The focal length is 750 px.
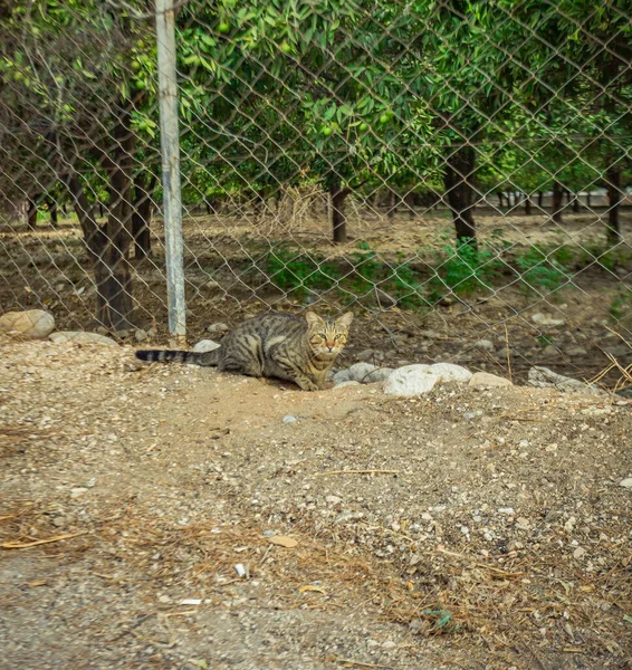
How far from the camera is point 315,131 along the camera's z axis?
4.31 metres

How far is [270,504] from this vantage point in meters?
2.80

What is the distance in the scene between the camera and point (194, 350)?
4754 mm

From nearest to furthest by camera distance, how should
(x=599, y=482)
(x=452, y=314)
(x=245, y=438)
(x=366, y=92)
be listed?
(x=599, y=482), (x=245, y=438), (x=366, y=92), (x=452, y=314)

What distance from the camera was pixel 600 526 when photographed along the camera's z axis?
8.30 ft

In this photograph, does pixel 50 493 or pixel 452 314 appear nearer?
pixel 50 493

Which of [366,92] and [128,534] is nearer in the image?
[128,534]

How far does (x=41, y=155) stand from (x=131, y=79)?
1.12 meters

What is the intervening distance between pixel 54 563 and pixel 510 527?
1522mm

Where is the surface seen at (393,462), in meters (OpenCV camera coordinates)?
(0.31, 0.52, 3.03)

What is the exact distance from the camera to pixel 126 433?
3451 mm

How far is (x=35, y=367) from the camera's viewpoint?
432 centimetres

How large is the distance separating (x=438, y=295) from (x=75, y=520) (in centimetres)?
518

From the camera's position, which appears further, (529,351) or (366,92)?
(529,351)

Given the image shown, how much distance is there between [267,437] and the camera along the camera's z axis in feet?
11.0

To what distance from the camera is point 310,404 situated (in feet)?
12.2

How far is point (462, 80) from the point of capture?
15.9 ft

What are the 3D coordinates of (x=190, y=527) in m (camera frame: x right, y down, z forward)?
(-0.44, 0.68, 2.64)

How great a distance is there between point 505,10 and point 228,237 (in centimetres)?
449

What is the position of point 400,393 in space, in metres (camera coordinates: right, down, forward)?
(0.41, 0.29, 3.67)

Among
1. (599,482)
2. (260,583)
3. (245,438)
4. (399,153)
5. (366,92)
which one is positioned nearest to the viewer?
(260,583)

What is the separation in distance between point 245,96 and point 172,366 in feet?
5.21

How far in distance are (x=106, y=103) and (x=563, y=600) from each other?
382cm
